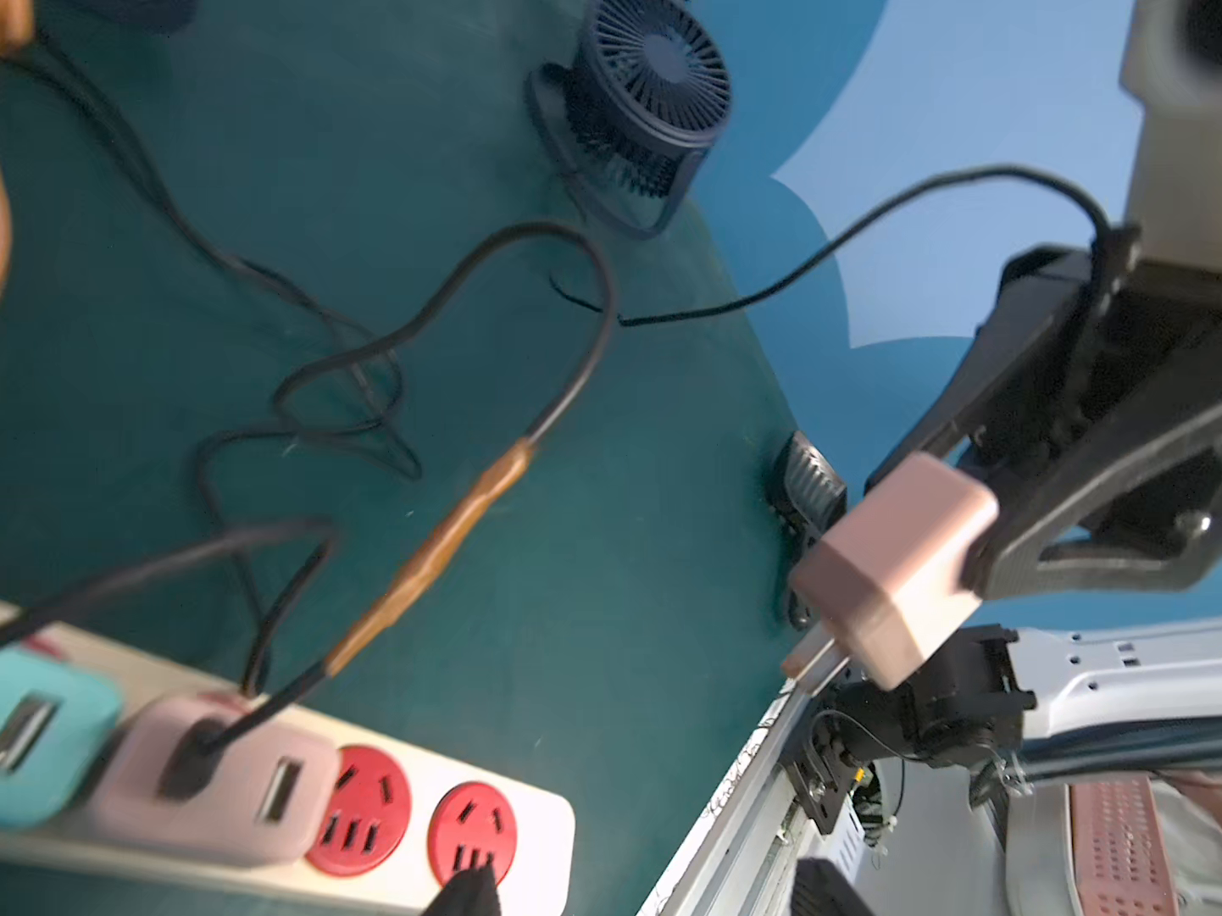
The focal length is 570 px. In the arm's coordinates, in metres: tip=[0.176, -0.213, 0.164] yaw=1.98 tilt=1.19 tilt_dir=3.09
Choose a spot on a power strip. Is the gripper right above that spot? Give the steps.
Power strip: pixel (400, 884)
Going straight down, the gripper lands at: (342, 872)
Offset right in the picture ≈ 0.020 m
Offset up in the picture ≈ -0.002 m
Picture right, in the arm's axes = (cos(yaw), sin(yaw)) = (cos(1.98), sin(1.98)) = (-0.398, 0.917)
Picture up, in the arm's axes = (-sin(yaw), cos(yaw)) = (-0.917, -0.398)
Move = offset right * picture right + offset up * picture up = 0.020 * (-0.398, 0.917) + (-0.002) * (-0.917, -0.398) = (-0.006, 0.019) m
Target = tip + move = (0.176, -0.213) + (-0.006, 0.019) = (0.170, -0.194) m
Distance to move = sqrt((-0.006)^2 + 0.019^2) = 0.01992 m
Lined up (within 0.02 m)? 0.01992 < 0.02, so yes
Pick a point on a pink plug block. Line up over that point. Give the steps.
Pink plug block: pixel (880, 574)
Going straight down, the gripper lands at: (342, 872)
Offset right in the picture ≈ 0.035 m
Offset up in the picture ≈ 0.051 m
Picture right, in the arm's axes = (cos(yaw), sin(yaw)) = (cos(1.98), sin(1.98)) = (-0.398, 0.917)
Picture up, in the arm's axes = (-sin(yaw), cos(yaw)) = (-0.917, -0.398)
Move = offset right * picture right + offset up * picture up = 0.035 * (-0.398, 0.917) + 0.051 * (-0.917, -0.398) = (-0.061, 0.012) m
Target = tip + move = (0.176, -0.213) + (-0.061, 0.012) = (0.115, -0.201) m
Distance to move = sqrt((-0.061)^2 + 0.012^2) = 0.062 m
Lined up before moving (within 0.02 m)? 0.062 >= 0.02, so no
